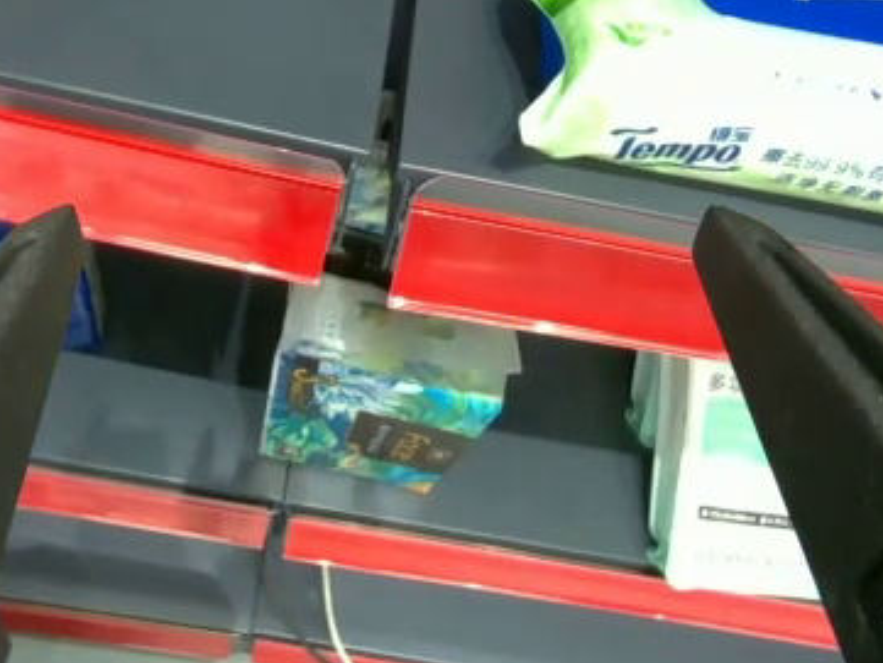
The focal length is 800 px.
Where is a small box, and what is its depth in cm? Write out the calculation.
Position in the image: (387, 375)
Endpoints: (275, 360), (496, 412)
Size in pixels = √((496 − 275)² + (412 − 360)²) = 227 px
True size ≈ 13.7 cm
Depth = focal length × true size ÷ size in pixels = 800 × 13.7 ÷ 227 = 48.3 cm
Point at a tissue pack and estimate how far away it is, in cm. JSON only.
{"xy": [801, 52], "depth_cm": 24.6}
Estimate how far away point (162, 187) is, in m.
0.258
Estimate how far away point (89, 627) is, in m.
0.975
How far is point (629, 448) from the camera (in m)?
0.676
